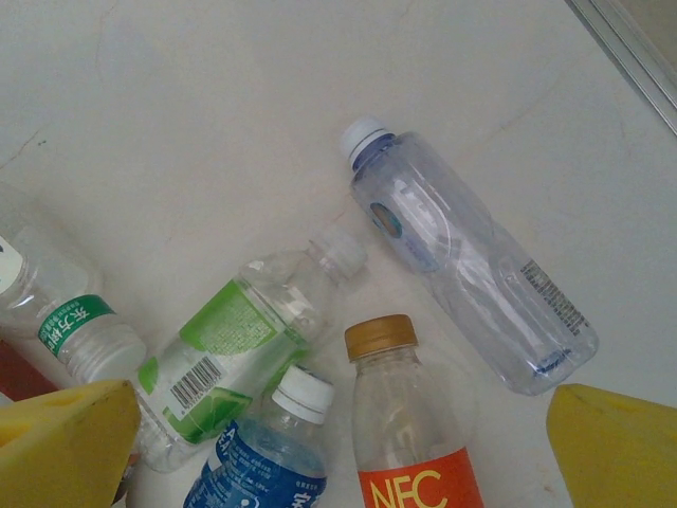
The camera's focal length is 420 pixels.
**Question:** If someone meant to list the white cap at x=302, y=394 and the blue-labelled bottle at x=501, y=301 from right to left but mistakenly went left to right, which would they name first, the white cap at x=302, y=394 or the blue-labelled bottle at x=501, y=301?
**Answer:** The white cap

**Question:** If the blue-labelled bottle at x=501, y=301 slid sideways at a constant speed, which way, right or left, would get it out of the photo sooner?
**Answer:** Right

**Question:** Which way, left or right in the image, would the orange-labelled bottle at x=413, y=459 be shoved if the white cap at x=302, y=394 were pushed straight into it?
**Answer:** Right

